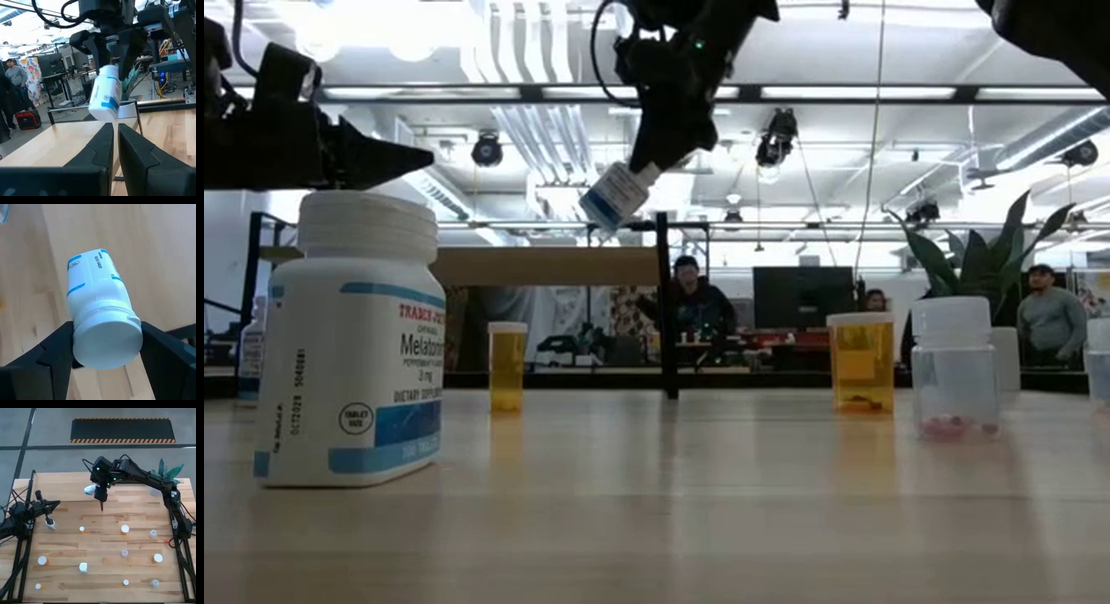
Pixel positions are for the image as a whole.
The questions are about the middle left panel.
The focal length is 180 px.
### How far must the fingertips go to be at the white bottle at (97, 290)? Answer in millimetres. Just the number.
26

